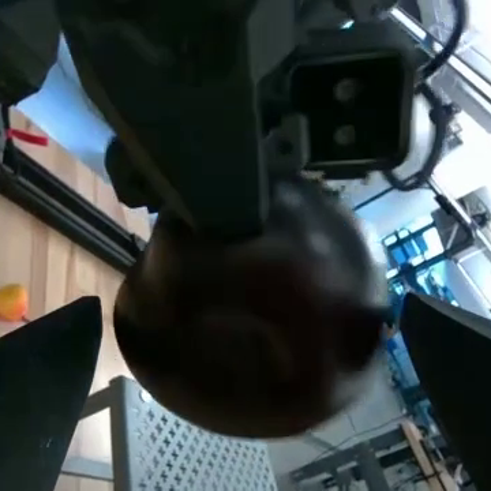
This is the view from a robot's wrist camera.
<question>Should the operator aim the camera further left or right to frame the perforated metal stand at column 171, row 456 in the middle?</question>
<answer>left</answer>
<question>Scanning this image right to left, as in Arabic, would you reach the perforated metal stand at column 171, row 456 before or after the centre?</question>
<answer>after</answer>
